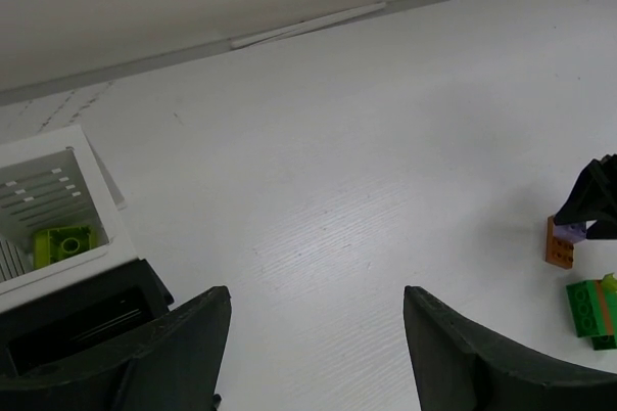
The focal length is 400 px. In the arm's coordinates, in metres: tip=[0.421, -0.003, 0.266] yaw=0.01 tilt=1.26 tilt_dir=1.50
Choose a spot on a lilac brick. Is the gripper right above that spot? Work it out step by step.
Lilac brick: at (573, 232)
Where the gripper would land: (266, 359)
Error right in the image: about 0.355 m
Error up in the image: about 0.147 m
Image right, in the arm's axes = (cos(yaw), sin(yaw)) = (cos(0.01), sin(0.01)) = (1.000, 0.010)
Image up, in the arm's axes = (-sin(yaw), cos(yaw)) = (-0.010, 1.000)
Move = error right * image right + error up * image up = 0.355 * (1.000, 0.010) + 0.147 * (-0.010, 1.000) = (0.354, 0.151) m
New position = tip + move = (0.421, -0.003) + (0.354, 0.151) = (0.775, 0.148) m
Length of the move = sqrt(0.354^2 + 0.151^2) = 0.385 m
Lined up (within 0.02 m)? 0.385 >= 0.02, so no
